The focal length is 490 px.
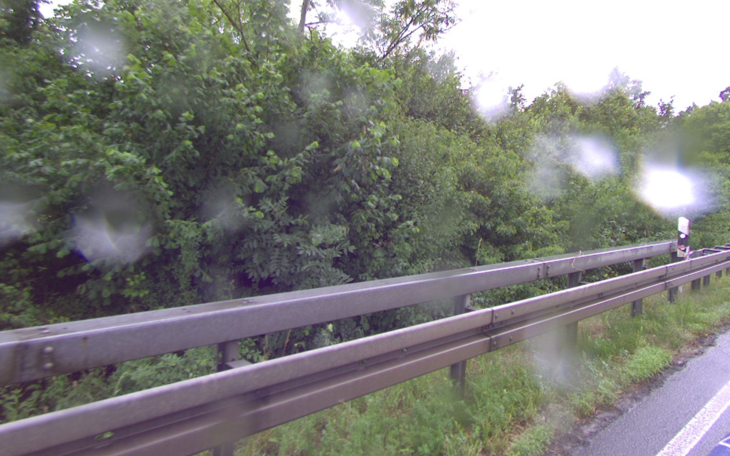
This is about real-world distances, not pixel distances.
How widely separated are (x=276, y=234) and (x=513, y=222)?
3.62 metres

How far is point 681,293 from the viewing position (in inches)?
305

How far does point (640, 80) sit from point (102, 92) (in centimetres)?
3636

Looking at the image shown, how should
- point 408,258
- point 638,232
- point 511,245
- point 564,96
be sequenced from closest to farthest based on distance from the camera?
point 408,258 → point 511,245 → point 638,232 → point 564,96

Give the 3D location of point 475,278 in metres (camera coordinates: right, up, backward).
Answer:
(1.56, -0.68, -7.01)

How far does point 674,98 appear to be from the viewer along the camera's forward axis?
22.2 m

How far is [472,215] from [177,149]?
390 centimetres

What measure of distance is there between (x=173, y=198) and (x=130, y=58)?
4.52 feet

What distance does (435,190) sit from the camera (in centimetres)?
567

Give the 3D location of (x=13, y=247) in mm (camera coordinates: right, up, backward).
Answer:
(-3503, -184, -4721)

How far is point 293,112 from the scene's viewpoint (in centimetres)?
542

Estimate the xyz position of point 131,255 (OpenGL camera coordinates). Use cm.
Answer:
(-206, -23, -422)

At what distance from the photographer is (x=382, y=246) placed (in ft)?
17.9

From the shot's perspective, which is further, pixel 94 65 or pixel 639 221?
pixel 639 221

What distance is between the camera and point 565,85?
1778 centimetres

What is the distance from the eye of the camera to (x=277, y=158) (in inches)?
178

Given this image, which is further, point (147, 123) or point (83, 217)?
point (83, 217)

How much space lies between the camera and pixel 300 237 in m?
4.66

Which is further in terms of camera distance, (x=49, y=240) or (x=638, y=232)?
(x=638, y=232)

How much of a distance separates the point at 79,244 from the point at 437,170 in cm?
432

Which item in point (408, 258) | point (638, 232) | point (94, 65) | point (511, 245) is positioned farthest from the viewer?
point (638, 232)

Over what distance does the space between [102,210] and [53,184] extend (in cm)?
53

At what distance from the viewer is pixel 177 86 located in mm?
4185
